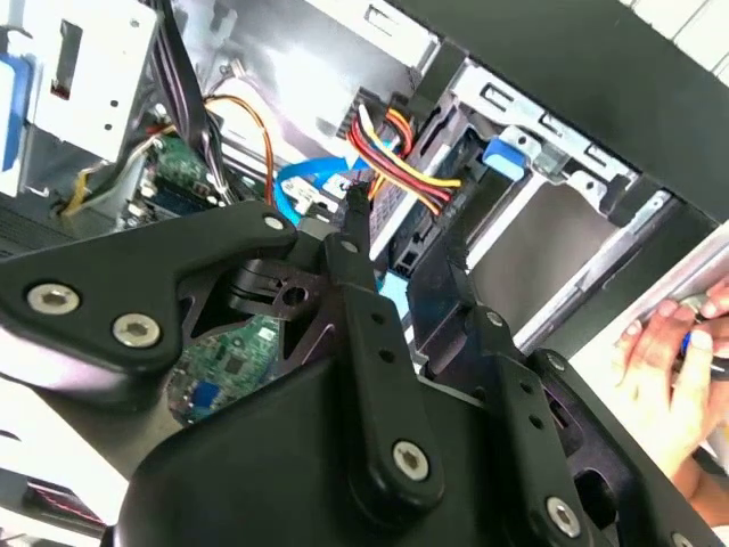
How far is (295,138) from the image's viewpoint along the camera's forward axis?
33.3cm

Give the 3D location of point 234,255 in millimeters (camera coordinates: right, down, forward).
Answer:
(-26, -3, 93)

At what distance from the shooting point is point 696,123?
0.509ft

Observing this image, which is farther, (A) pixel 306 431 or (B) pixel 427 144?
(B) pixel 427 144

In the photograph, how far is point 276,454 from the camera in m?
0.063

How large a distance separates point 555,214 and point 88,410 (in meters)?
0.259

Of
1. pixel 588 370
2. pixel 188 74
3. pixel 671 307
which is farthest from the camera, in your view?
pixel 588 370

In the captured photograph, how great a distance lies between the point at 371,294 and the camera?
0.096 m

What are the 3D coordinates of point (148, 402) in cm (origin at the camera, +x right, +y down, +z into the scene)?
(-3.2, 2.0, 6.7)

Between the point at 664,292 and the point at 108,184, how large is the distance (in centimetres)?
47.4

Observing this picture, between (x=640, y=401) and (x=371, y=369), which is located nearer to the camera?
(x=371, y=369)

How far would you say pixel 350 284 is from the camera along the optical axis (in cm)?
9.9

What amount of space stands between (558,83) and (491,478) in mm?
130

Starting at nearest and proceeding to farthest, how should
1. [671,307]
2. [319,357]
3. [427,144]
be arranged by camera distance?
[319,357] < [427,144] < [671,307]

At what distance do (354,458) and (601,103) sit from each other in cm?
14.7

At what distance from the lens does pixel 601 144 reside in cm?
16.1

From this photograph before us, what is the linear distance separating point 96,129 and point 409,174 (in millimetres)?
124

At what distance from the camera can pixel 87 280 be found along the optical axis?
0.225ft

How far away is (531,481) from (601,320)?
153 millimetres

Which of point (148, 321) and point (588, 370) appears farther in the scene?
point (588, 370)

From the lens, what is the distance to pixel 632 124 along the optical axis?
156mm

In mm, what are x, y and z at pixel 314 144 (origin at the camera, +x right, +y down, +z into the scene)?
(-35, -94, 335)

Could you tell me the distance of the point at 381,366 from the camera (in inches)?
3.05
